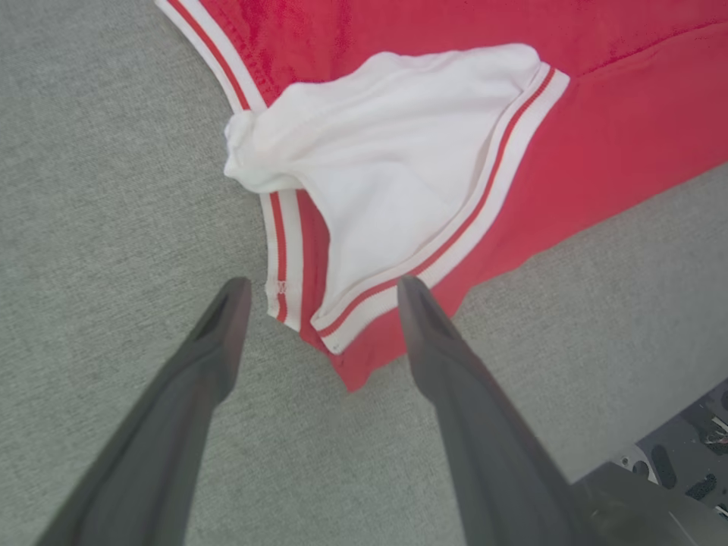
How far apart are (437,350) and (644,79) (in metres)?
0.224

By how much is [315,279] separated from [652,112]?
0.205 meters

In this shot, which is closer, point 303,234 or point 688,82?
point 303,234

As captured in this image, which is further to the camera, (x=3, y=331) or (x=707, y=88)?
(x=707, y=88)

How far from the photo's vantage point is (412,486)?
18.3cm

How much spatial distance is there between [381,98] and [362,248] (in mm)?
66

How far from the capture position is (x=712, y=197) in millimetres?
220

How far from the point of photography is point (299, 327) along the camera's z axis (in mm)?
160

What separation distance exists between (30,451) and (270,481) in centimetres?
10.1

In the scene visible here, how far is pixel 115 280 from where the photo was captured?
0.150 m

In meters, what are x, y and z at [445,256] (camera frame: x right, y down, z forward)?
(0.036, -0.007, 0.167)

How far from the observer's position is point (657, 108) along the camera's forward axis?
0.670 ft

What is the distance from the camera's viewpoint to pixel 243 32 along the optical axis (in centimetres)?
16.1

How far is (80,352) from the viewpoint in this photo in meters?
0.147

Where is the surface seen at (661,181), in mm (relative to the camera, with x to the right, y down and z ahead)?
(162, -50, 205)

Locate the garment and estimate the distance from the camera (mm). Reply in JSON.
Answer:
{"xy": [385, 152], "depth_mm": 162}

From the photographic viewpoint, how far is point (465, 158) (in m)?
0.171

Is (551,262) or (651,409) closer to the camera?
(551,262)
